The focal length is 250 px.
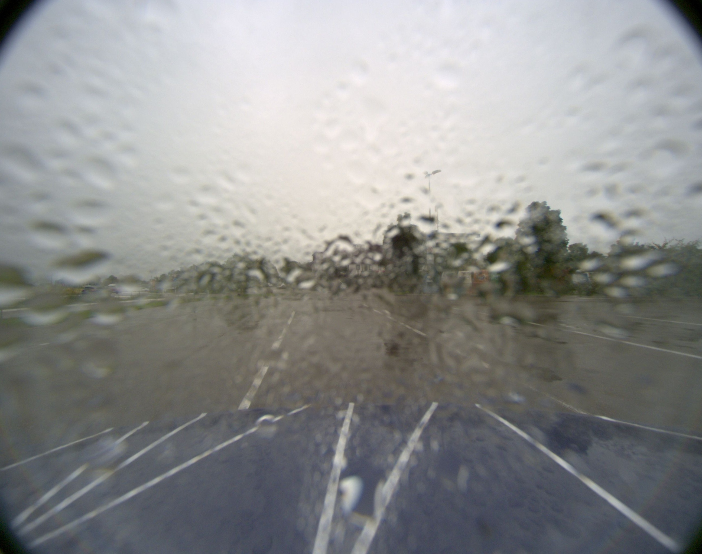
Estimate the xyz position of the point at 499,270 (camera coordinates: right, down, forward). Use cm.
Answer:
(1090, -72, 1827)

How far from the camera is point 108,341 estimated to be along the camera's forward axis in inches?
268

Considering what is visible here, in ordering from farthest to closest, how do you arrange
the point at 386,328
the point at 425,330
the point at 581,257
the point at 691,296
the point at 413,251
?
the point at 581,257 → the point at 413,251 → the point at 691,296 → the point at 386,328 → the point at 425,330

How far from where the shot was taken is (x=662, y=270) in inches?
515

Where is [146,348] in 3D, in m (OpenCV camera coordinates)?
(-5.09, 1.70, 6.11)

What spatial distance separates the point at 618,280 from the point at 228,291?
5149 centimetres

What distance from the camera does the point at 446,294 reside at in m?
18.6

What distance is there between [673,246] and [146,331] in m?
25.0

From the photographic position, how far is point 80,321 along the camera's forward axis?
10.1 m

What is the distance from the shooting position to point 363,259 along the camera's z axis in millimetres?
70398

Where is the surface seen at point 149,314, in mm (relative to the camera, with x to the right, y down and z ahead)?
(-10020, 1704, 12185)

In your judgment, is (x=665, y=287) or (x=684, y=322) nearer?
(x=684, y=322)

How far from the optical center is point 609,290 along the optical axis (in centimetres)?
1416

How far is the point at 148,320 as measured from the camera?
33.9 ft

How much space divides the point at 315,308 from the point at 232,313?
4106 millimetres

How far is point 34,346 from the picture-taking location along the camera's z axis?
632 cm

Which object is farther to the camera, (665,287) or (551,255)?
(551,255)

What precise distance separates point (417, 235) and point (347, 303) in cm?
1160

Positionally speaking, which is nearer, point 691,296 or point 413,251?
point 691,296

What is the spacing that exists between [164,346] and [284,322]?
3.86 meters

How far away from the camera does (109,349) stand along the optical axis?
6065 millimetres

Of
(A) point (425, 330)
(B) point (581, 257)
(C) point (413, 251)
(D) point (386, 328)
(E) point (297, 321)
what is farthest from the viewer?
(B) point (581, 257)

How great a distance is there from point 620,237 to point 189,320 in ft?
202
